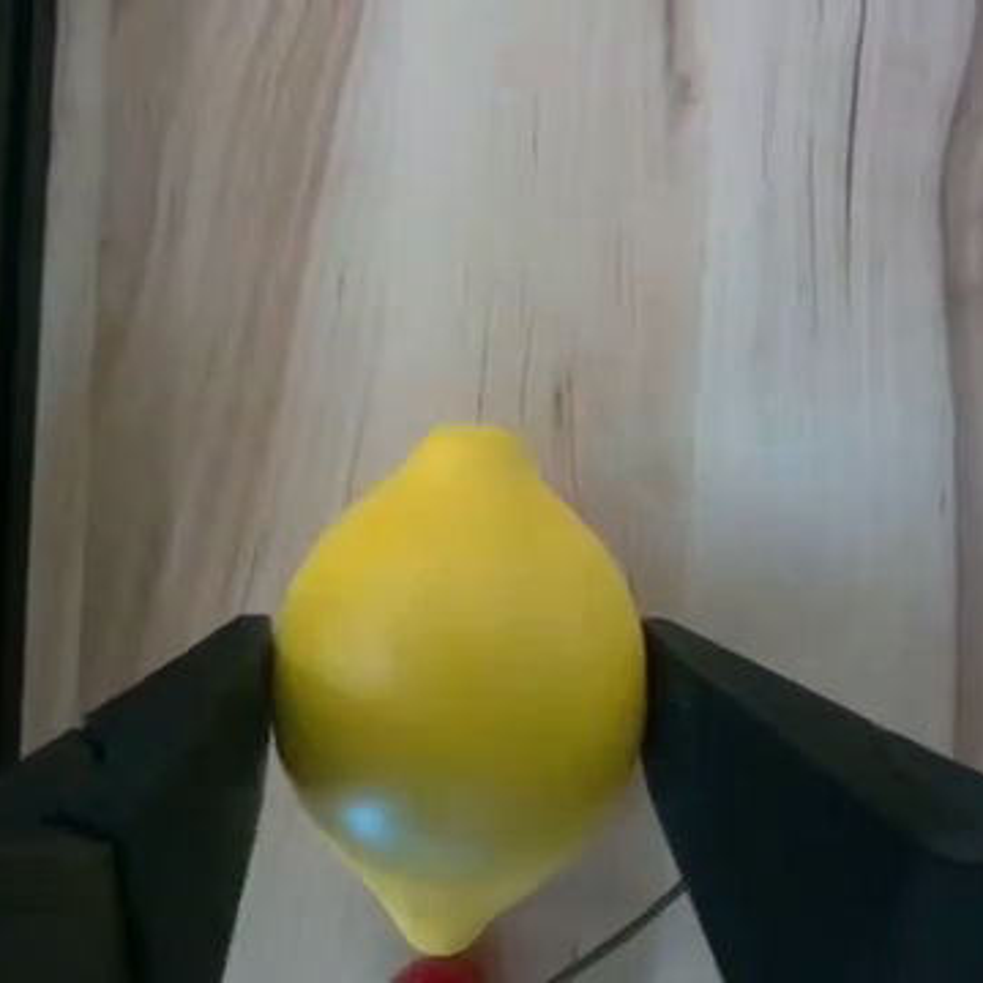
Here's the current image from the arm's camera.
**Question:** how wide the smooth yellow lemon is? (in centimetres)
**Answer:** 4.4

